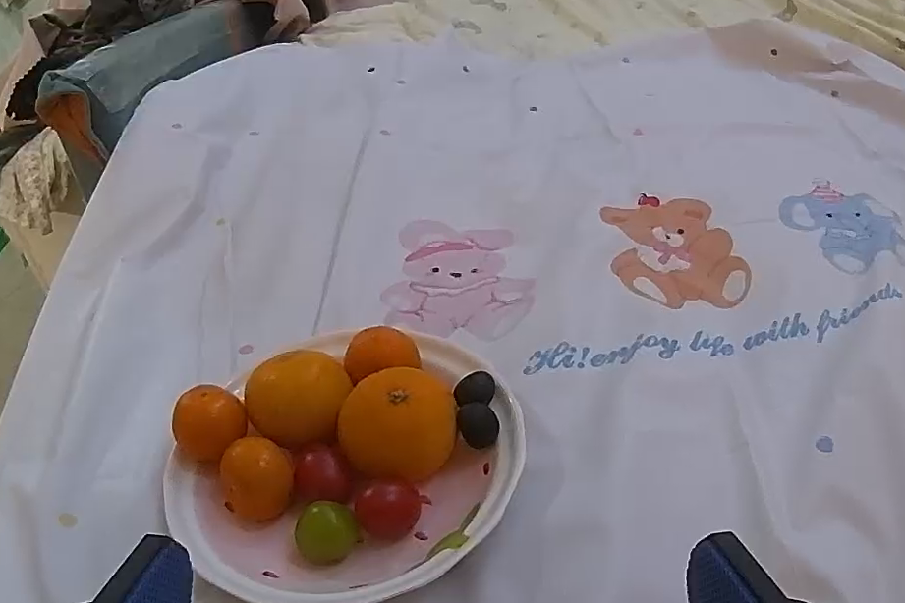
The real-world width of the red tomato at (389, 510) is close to 3 cm.
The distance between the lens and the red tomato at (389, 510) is 29 cm.
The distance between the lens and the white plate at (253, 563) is 28 cm.
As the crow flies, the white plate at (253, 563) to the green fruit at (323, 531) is 4 cm.
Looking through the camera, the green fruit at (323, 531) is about 28 cm away.
